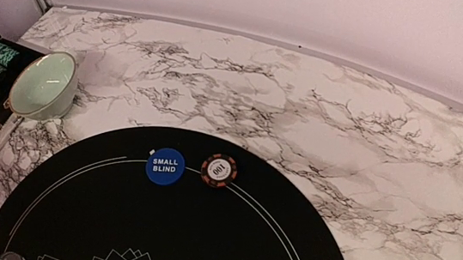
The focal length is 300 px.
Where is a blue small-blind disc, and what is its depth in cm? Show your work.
Position in the image: (165, 166)
Opposite edges: (145, 166), (185, 166)
Size in the image = 185 - 145 = 40 px
Real size ≈ 5.0 cm
Depth = focal length · real size / size in the image = 300 · 5.0 / 40 = 37.5 cm
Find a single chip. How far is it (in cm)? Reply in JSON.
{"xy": [219, 170], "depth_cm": 33.3}
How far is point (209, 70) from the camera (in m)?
0.435
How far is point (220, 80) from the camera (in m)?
0.425
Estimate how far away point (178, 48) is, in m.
0.465
